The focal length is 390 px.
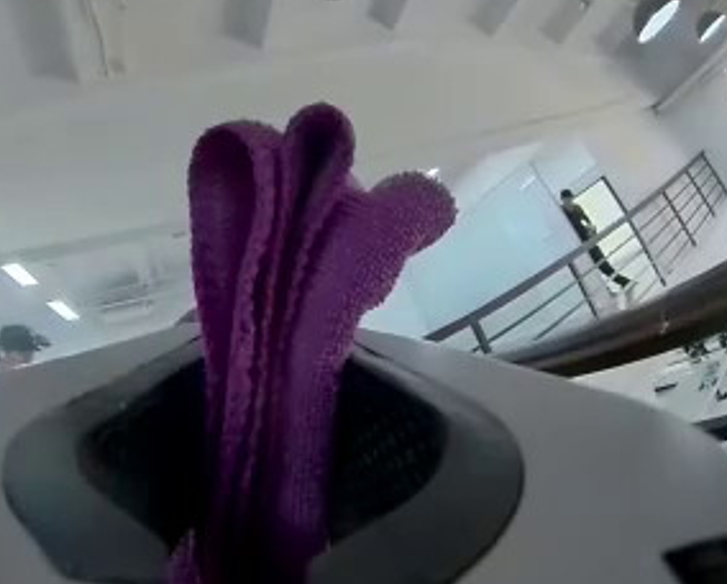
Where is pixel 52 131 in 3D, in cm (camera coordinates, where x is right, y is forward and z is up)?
(-220.8, 201.8, 98.4)

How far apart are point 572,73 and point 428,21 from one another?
2569mm

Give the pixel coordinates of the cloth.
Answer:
(275, 313)

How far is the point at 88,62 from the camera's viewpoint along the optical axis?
6.187 ft

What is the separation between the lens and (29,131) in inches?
76.23

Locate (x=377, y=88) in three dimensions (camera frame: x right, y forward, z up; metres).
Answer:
(0.201, 3.350, 1.882)

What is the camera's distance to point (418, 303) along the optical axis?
321.40 inches

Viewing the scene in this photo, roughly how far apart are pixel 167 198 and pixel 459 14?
3.847 meters

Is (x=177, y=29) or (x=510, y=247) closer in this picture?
(x=177, y=29)

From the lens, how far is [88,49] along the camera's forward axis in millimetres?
1794

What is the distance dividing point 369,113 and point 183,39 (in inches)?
70.58

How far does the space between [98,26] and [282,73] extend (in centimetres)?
164.3

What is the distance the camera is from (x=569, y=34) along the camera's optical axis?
448.4 centimetres

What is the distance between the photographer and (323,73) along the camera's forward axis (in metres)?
3.106

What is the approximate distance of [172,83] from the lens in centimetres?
244.8

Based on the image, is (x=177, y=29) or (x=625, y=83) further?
(x=625, y=83)

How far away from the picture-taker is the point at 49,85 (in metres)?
1.947

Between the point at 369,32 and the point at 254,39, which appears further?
the point at 369,32
